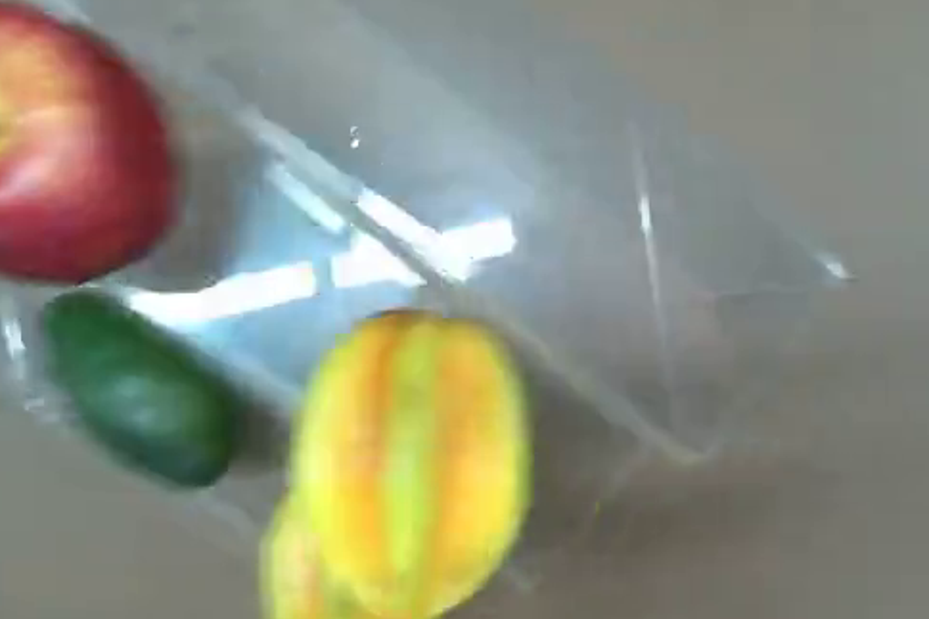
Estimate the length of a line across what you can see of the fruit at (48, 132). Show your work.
Real size ≈ 7.2 cm
Edges: (48, 16), (48, 280)
Size in pixels = 280 - 16 = 264 px
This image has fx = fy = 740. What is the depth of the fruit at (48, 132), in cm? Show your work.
Depth = focal length × real size / size in pixels = 740 × 7.2 / 264 = 20.2 cm
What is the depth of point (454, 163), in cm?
35.9
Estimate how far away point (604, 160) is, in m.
0.363
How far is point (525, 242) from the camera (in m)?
0.366
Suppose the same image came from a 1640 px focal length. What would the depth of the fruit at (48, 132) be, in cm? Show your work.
Depth = focal length × real size / size in pixels = 1640 × 7.2 / 264 = 44.7 cm
